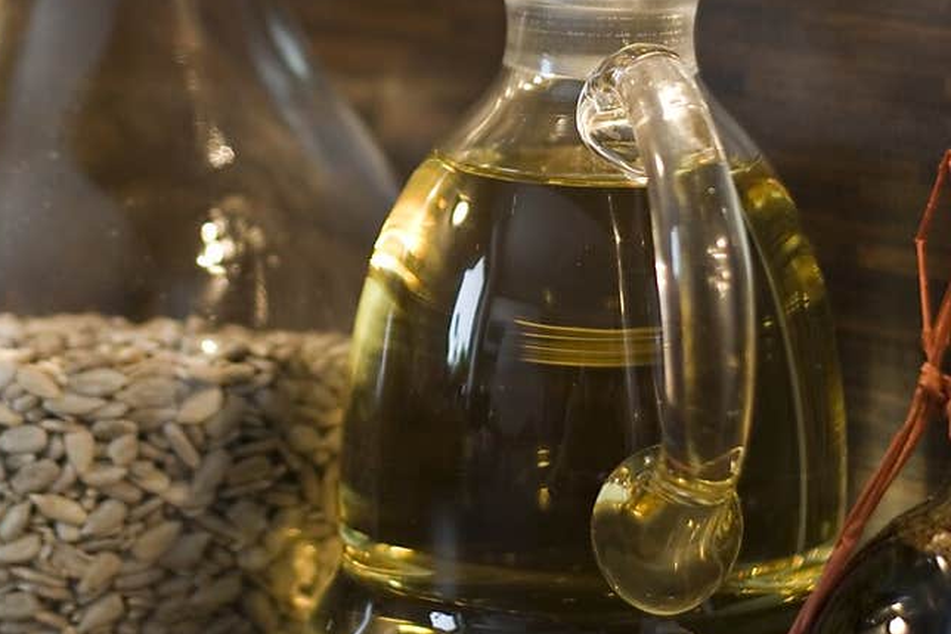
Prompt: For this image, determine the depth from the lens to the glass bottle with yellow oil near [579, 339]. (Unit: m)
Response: The glass bottle with yellow oil near [579, 339] sits about 0.649m away.

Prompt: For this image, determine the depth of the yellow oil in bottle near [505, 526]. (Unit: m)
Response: The yellow oil in bottle near [505, 526] sits about 0.653m away.

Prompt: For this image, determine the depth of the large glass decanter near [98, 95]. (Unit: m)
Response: The large glass decanter near [98, 95] sits about 0.716m away.

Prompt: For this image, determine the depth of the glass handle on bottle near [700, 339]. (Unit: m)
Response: The glass handle on bottle near [700, 339] sits about 0.623m away.

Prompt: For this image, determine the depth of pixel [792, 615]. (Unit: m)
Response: Pixel [792, 615] sits about 0.664m away.

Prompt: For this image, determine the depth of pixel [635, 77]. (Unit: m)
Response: Pixel [635, 77] sits about 0.641m away.

